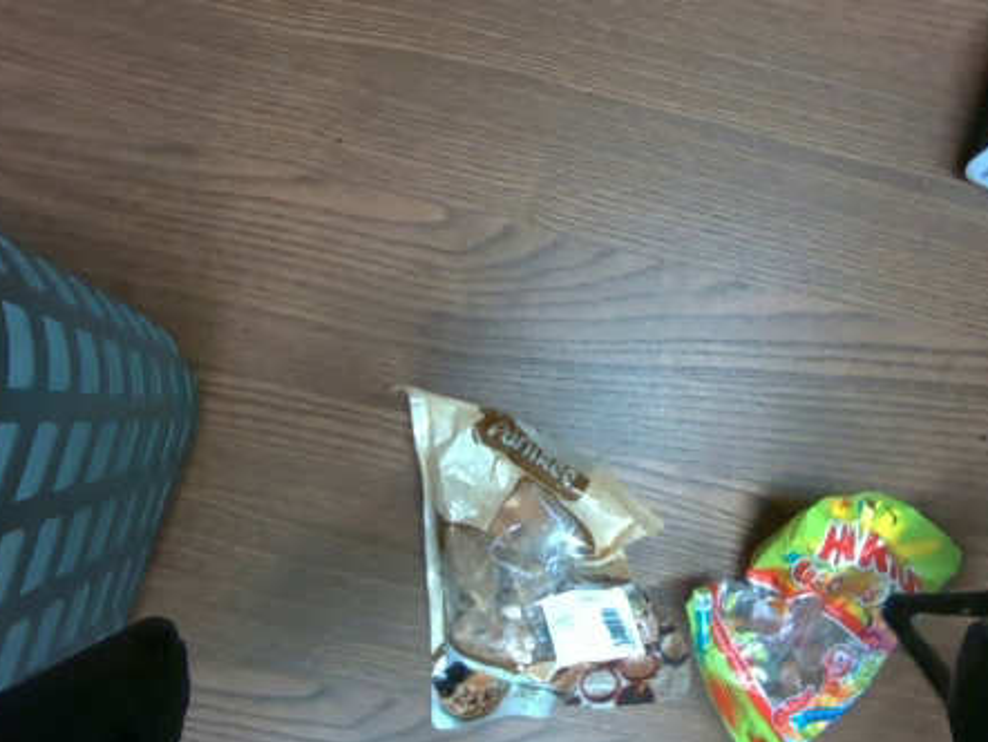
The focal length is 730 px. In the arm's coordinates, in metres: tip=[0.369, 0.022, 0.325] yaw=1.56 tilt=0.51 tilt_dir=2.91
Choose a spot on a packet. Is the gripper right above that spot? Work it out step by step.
Packet: pixel (792, 635)
Spot straight below the gripper: (490, 486)
Gap right in the picture ≈ 0.168 m
Gap up in the picture ≈ -0.081 m
Picture right, in the arm's axes = (cos(yaw), sin(yaw)) = (cos(1.56), sin(1.56)) = (0.011, 1.000)
Picture up, in the arm's axes = (-sin(yaw), cos(yaw)) = (-1.000, 0.011)
Move = gap right × picture right + gap up × picture up = 0.168 × (0.011, 1.000) + (-0.081) × (-1.000, 0.011) = (0.083, 0.167) m
Target = tip + move = (0.369, 0.022) + (0.083, 0.167) = (0.452, 0.189) m
Distance to move = √(0.083² + 0.167²) = 0.186 m
Lined up (within 0.02 m)? 0.186 ≥ 0.02, so no
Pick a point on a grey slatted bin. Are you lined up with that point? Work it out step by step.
Grey slatted bin: pixel (16, 387)
Spot straight below the gripper: (490, 486)
Gap right in the picture ≈ -0.143 m
Gap up in the picture ≈ 0.040 m
Picture right, in the arm's axes = (cos(yaw), sin(yaw)) = (cos(1.56), sin(1.56)) = (0.011, 1.000)
Picture up, in the arm's axes = (-sin(yaw), cos(yaw)) = (-1.000, 0.011)
Move = gap right × picture right + gap up × picture up = -0.143 × (0.011, 1.000) + 0.040 × (-1.000, 0.011) = (-0.042, -0.143) m
Target = tip + move = (0.369, 0.022) + (-0.042, -0.143) = (0.327, -0.121) m
Distance to move = √((-0.042)² + (-0.143)²) = 0.149 m
Lined up (within 0.02 m)? 0.149 ≥ 0.02, so no
